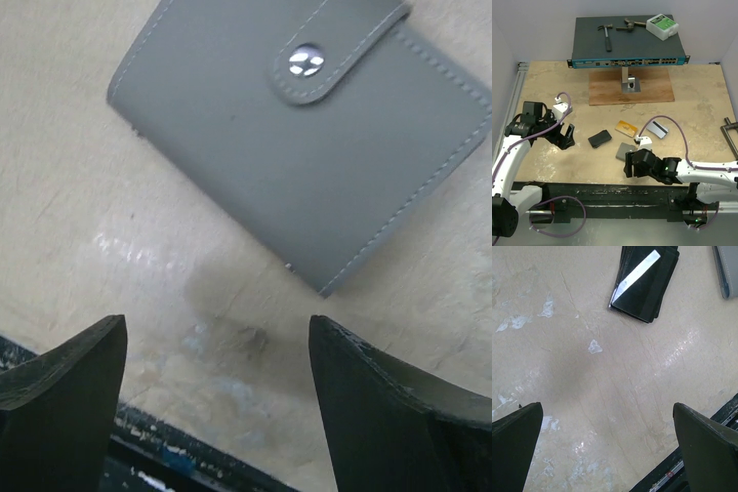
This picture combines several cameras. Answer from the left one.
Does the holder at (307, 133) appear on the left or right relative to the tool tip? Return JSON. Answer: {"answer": "right"}
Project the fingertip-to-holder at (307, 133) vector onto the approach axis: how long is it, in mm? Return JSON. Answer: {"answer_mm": 37}
